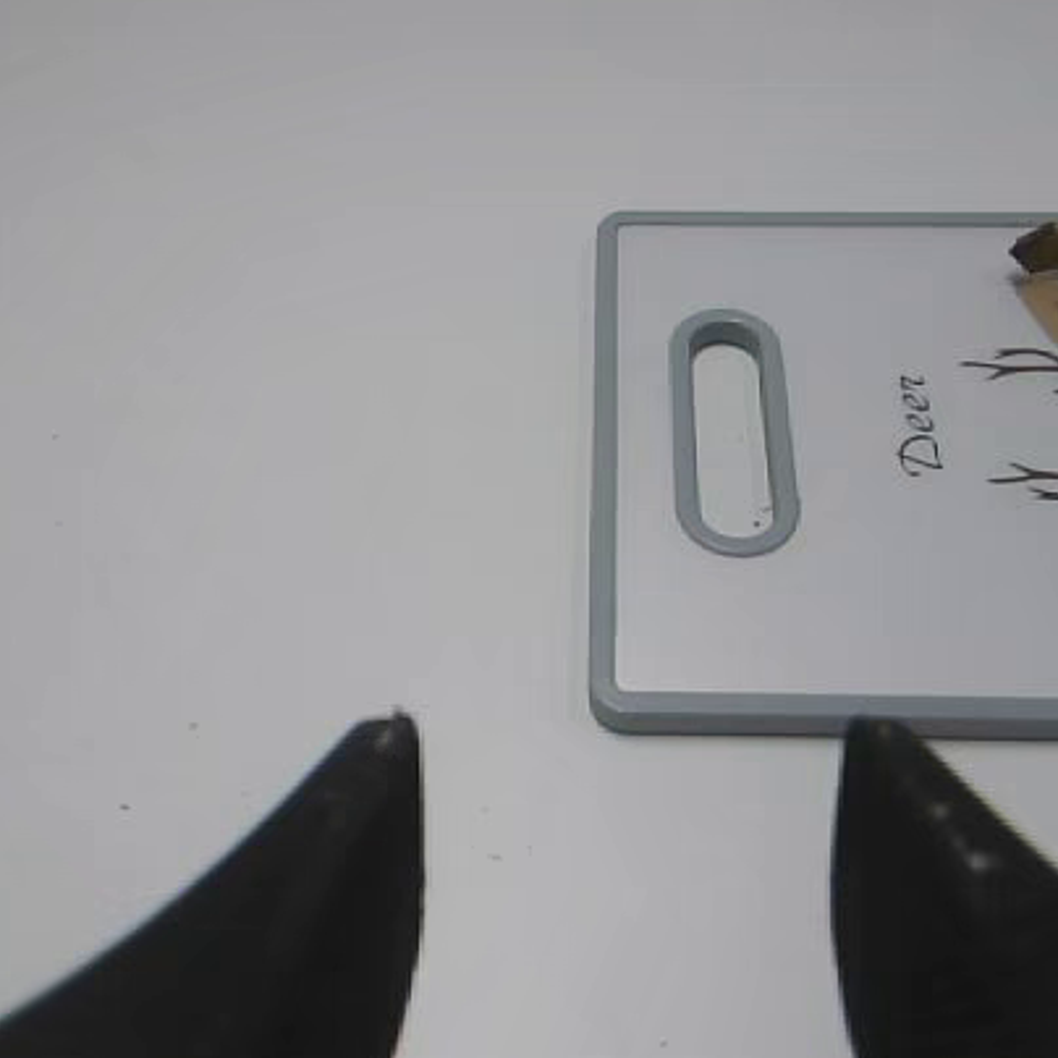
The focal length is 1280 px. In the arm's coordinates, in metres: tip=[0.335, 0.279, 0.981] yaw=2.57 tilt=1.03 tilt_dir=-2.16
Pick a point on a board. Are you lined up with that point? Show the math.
Board: at (983, 556)
Where the gripper would land if it went straight down: below the image
Gap right in the image ~ 0.123 m
Gap up in the image ~ 0.185 m
Image right, in the arm's axes = (cos(yaw), sin(yaw)) = (cos(2.57), sin(2.57)) = (-0.841, 0.541)
Image up, in the arm's axes = (-sin(yaw), cos(yaw)) = (-0.541, -0.841)
Move = gap right * image right + gap up * image up = 0.123 * (-0.841, 0.541) + 0.185 * (-0.541, -0.841) = (-0.204, -0.089) m
New position = tip + move = (0.335, 0.279) + (-0.204, -0.089) = (0.131, 0.190) m
Length of the move = sqrt((-0.204)**2 + (-0.089)**2) = 0.223 m
Lined up (within 0.02 m)? 0.223 >= 0.02, so no
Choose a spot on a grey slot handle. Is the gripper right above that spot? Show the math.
Grey slot handle: at (705, 328)
Where the gripper would land if it went straight down: below the image
Gap right in the image ~ 0.039 m
Gap up in the image ~ 0.288 m
Image right, in the arm's axes = (cos(yaw), sin(yaw)) = (cos(2.57), sin(2.57)) = (-0.841, 0.541)
Image up, in the arm's axes = (-sin(yaw), cos(yaw)) = (-0.541, -0.841)
Move = gap right * image right + gap up * image up = 0.039 * (-0.841, 0.541) + 0.288 * (-0.541, -0.841) = (-0.189, -0.221) m
New position = tip + move = (0.335, 0.279) + (-0.189, -0.221) = (0.146, 0.058) m
Length of the move = sqrt((-0.189)**2 + (-0.221)**2) = 0.291 m
Lined up (within 0.02 m)? 0.291 >= 0.02, so no
